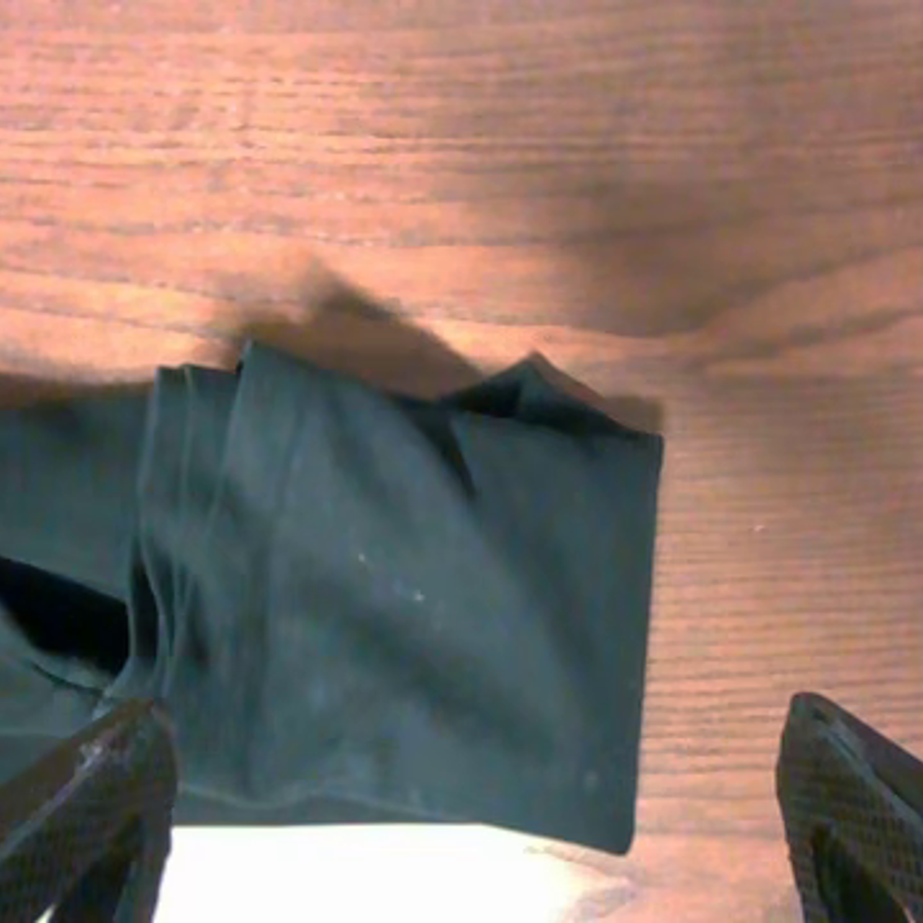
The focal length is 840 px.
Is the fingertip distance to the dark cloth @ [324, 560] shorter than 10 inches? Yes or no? Yes.
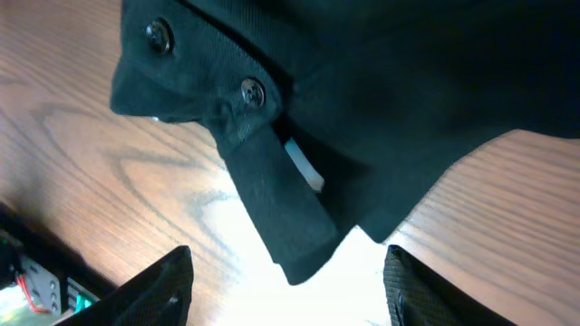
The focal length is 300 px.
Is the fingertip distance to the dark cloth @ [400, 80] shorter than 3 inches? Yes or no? No.
